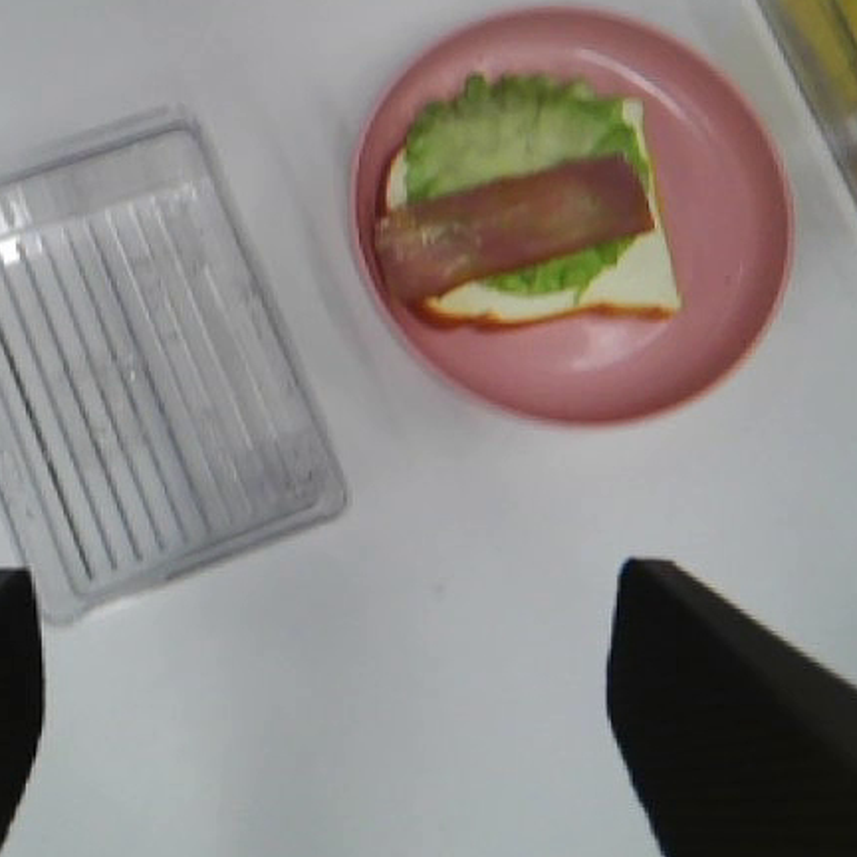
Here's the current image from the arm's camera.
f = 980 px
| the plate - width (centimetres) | 20 |
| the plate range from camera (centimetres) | 48 |
